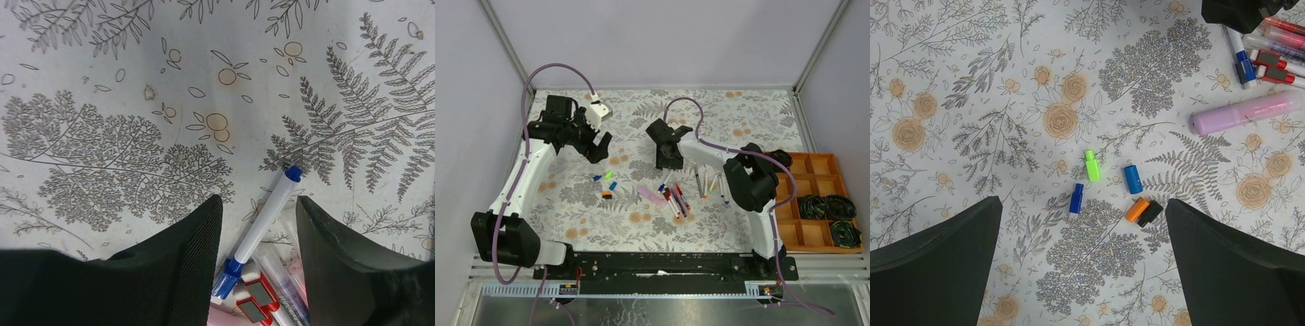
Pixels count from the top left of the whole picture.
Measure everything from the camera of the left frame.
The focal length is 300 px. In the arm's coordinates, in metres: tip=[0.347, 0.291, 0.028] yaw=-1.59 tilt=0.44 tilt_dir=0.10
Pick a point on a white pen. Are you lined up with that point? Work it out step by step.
White pen: pixel (262, 220)
Spot straight below the gripper: (262, 182)
Error right in the image ≈ 0.000 m
Error up in the image ≈ -0.022 m
Image right, in the arm's axes = (cos(yaw), sin(yaw)) = (cos(-1.59), sin(-1.59)) = (-0.019, -1.000)
Image up, in the arm's axes = (-sin(yaw), cos(yaw)) = (1.000, -0.019)
Move = error right × image right + error up × image up = 0.000 × (-0.019, -1.000) + (-0.022) × (1.000, -0.019) = (-0.022, 0.000) m
New position = tip + move = (0.347, 0.291) + (-0.022, 0.000) = (0.325, 0.291) m
Distance to move = √((-0.022)² + 0.000²) = 0.022 m
Lined up (within 0.02 m)? 0.022 ≥ 0.02, so no
